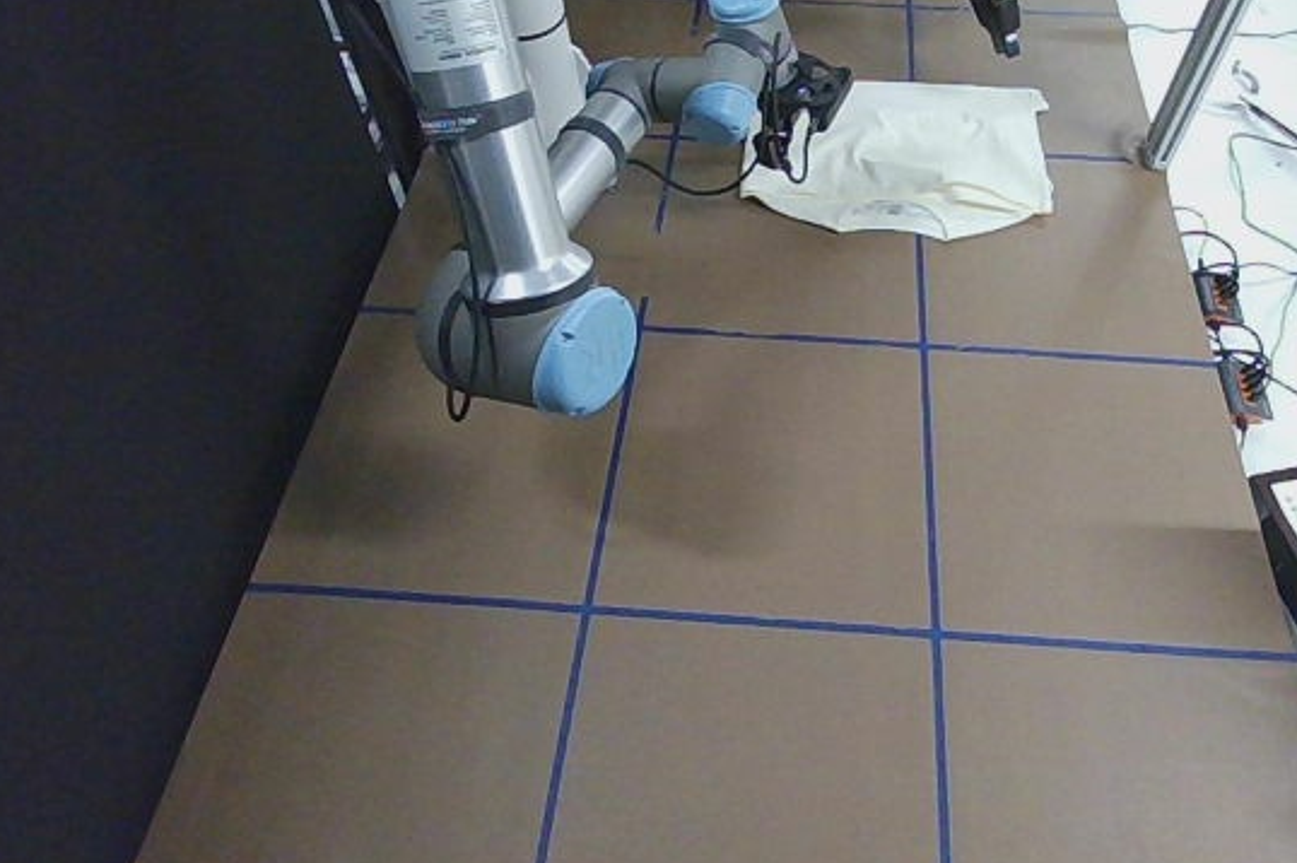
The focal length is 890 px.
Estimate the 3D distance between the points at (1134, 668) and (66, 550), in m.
1.076
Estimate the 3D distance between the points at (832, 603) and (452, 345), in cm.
51.6
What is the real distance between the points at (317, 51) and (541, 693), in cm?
87.2
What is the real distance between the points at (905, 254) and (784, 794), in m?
0.760
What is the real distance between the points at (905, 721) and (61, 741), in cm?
82.0
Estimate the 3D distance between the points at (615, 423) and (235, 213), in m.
0.507
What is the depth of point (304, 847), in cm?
88.2
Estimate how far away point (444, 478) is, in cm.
111.8
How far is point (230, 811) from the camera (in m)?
0.901
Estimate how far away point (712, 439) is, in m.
1.148
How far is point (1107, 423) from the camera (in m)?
1.168
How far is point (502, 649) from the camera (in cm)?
99.6
